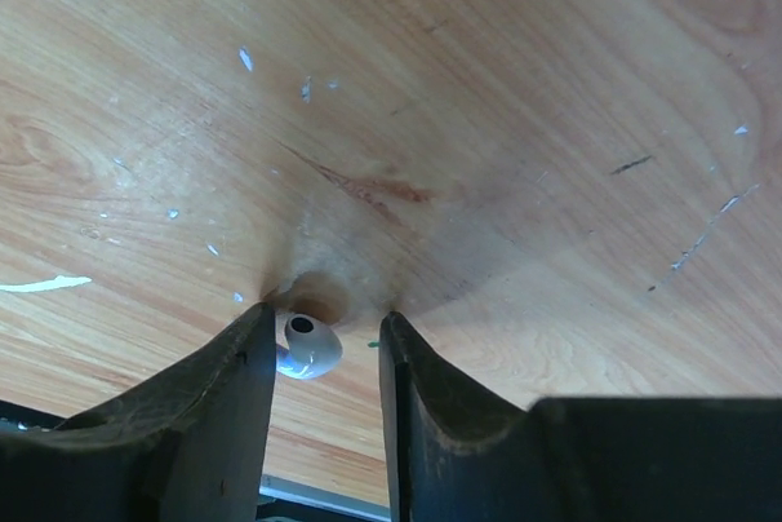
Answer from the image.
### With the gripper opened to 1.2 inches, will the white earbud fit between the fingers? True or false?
True.

